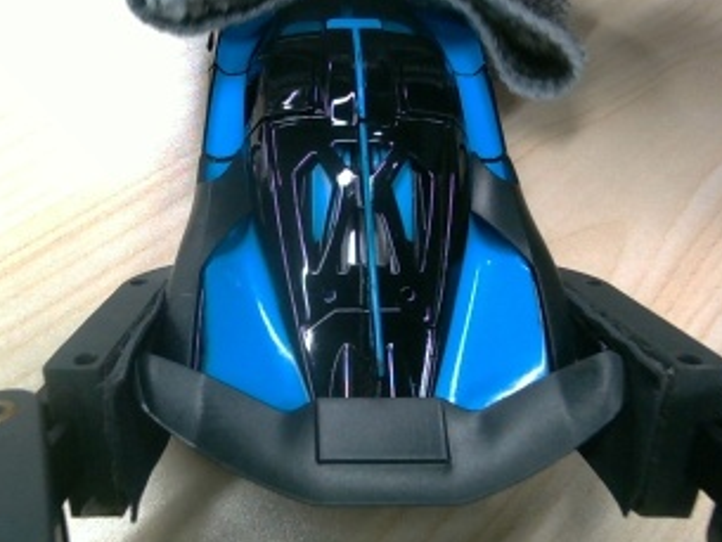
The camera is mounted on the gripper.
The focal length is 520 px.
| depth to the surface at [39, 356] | 10.0 cm. |
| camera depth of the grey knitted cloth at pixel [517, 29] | 11.6 cm. |
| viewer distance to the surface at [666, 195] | 13.7 cm. |
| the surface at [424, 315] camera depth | 7.4 cm. |
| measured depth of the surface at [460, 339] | 7.3 cm. |
